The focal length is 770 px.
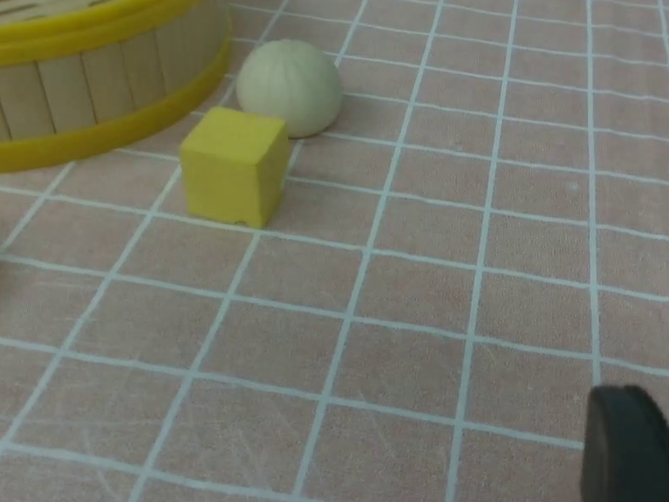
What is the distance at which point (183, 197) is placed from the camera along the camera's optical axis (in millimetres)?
357

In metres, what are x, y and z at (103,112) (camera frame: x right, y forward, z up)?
(-0.108, 0.375, 0.065)

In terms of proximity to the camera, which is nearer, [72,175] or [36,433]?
[36,433]

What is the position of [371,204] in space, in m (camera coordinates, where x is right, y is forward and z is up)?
(0.016, 0.347, 0.021)

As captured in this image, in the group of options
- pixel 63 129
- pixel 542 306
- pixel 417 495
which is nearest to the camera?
pixel 417 495

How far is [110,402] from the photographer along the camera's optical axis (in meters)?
0.276

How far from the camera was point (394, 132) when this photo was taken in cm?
39.1

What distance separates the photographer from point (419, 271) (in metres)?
0.314

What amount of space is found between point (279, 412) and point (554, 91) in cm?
25.2

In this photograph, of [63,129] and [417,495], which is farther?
[63,129]

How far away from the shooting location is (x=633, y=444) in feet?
0.298

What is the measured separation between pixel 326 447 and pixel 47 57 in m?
0.208

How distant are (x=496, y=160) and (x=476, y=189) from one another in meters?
0.026

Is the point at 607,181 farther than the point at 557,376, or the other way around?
the point at 607,181

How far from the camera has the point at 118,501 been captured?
0.812ft

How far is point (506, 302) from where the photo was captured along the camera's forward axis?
30.1cm

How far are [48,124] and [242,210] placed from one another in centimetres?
10.5

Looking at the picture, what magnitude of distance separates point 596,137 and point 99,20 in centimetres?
24.3

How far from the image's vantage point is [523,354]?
0.282 m

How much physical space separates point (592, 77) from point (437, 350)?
0.755ft

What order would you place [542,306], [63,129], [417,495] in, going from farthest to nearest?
[63,129] → [542,306] → [417,495]

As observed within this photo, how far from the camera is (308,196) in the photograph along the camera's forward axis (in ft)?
1.161

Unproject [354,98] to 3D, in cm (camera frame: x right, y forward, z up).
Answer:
(1.1, 41.8, 8.2)
